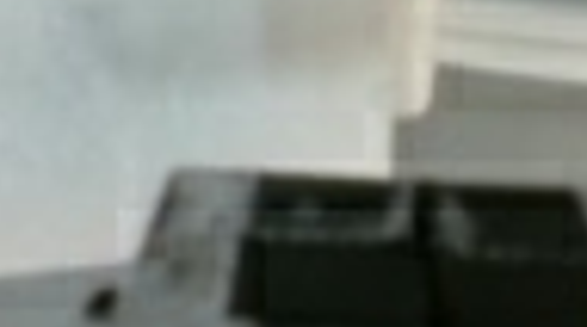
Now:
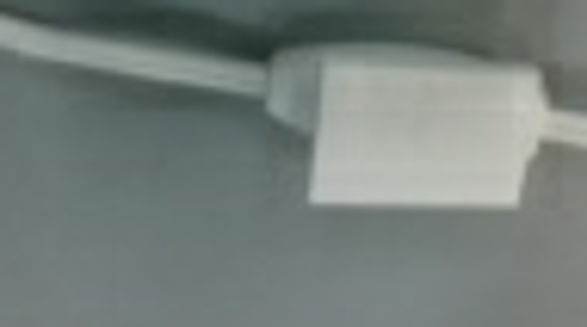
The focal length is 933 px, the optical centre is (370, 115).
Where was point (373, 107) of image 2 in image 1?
out of view
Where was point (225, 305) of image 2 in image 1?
out of view
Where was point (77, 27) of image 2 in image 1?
out of view
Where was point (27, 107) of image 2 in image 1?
out of view
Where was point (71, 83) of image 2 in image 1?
out of view
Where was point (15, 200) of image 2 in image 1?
out of view
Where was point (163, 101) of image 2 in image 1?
out of view
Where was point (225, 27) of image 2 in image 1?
out of view
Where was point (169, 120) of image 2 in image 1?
out of view
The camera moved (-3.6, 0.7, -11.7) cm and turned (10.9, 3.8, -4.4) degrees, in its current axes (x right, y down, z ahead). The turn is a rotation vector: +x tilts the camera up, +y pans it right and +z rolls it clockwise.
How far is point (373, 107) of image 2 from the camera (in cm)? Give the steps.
Match in image 1: out of view, so can't triangulate
Depth by eye ≈ 18.0 cm
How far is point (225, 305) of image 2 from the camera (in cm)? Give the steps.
Match in image 1: out of view, so can't triangulate
Depth by eye ≈ 23.1 cm
